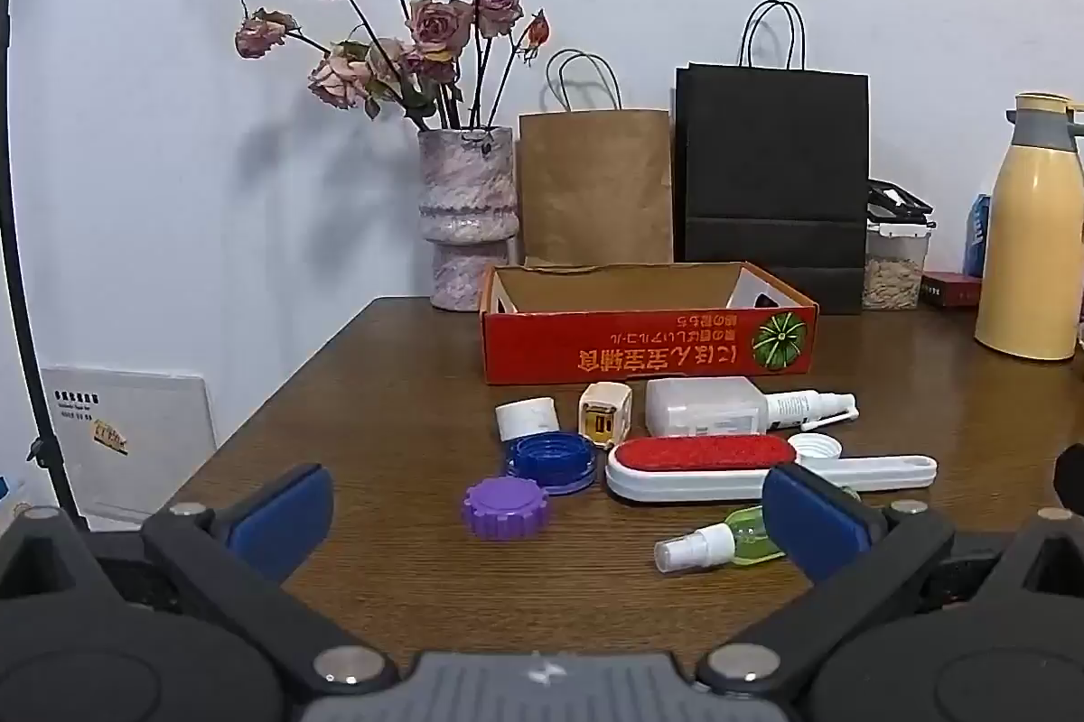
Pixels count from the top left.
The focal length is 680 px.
1. If I'm looking into the lens and want the purple lid at (499, 508) moved next to the white cap at (711, 544), do I move it to my right or left?
1. right 2. left
2. left
2. Which way, left or right, should you tell someone standing in front of the camera and facing it to turn so the white cap at (711, 544) is straight ahead?
1. left 2. right
1. left
